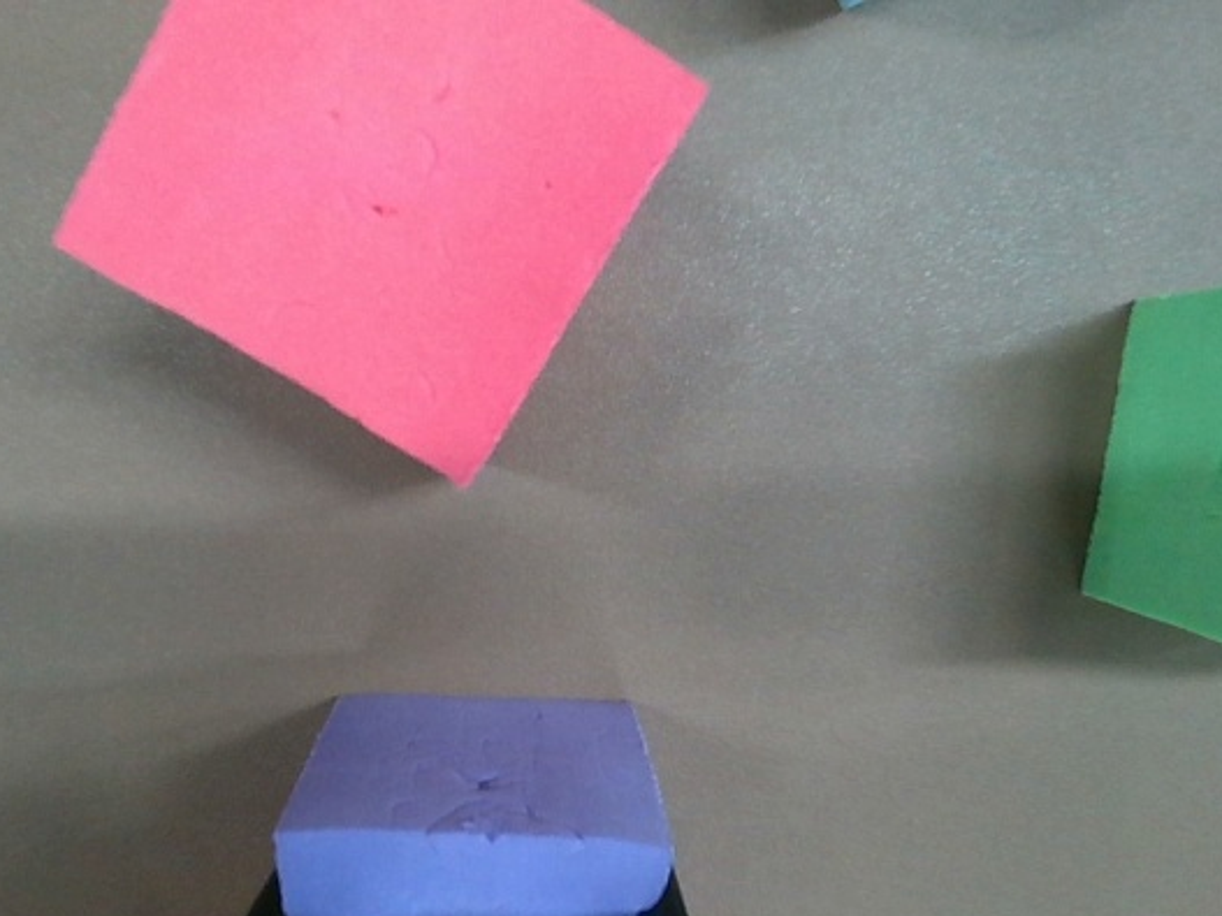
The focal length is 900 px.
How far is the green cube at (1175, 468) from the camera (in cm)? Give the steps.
Physical span ≈ 6.0 cm
Opposite edges: (1175, 295), (1175, 624)
Span in pixels = 624 − 295 = 329 px
Distance = focal length × physical span ÷ span in pixels = 900 × 6.0 ÷ 329 = 16.4 cm
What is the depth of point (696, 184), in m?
0.169
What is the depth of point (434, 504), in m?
0.177
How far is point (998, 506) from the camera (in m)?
0.180
